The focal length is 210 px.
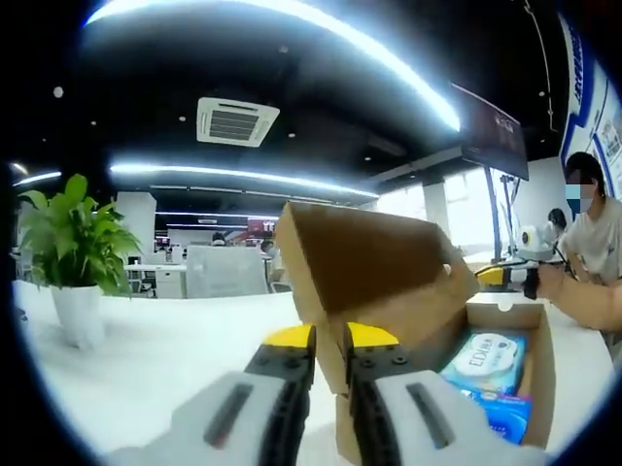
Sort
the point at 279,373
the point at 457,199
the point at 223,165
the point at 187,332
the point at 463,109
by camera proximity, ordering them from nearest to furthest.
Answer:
the point at 279,373 < the point at 187,332 < the point at 463,109 < the point at 223,165 < the point at 457,199

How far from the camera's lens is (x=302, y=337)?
9.6 cm

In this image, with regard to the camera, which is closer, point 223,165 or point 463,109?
point 463,109

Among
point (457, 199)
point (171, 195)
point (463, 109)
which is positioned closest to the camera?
point (463, 109)

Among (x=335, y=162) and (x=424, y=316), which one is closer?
(x=424, y=316)

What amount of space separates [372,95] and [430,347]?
2.577 m

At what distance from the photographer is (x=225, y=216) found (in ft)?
17.041

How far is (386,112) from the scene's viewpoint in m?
2.282

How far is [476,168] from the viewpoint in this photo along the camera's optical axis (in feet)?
10.324

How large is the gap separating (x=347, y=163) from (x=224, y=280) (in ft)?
11.024

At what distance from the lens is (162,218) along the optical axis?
4614 mm

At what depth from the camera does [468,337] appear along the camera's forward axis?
0.745ft

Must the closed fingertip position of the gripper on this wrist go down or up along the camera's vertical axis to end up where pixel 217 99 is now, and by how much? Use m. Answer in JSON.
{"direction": "up", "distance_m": 1.449}

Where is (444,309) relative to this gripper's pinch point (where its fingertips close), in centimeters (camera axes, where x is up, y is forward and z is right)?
(-4.7, 10.1, 16.1)

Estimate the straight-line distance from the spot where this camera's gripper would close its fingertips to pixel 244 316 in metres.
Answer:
0.537

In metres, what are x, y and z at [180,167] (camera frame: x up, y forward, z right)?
(1.191, 2.734, -2.518)

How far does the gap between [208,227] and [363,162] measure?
4.474 metres

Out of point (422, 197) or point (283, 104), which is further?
point (422, 197)

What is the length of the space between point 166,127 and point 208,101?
93.1 cm

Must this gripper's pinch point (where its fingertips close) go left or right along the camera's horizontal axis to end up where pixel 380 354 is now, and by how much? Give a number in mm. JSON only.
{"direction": "right", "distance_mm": 27}

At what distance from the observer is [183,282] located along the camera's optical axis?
225.2 cm

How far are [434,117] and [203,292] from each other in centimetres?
332.8

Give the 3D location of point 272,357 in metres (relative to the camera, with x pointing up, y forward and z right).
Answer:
(-0.053, 0.076, -0.023)

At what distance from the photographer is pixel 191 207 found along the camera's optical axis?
4846 mm

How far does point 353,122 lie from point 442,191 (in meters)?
2.732

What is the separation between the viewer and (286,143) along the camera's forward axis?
2878mm

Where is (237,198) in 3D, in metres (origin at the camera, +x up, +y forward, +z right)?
(0.999, 5.016, -2.333)
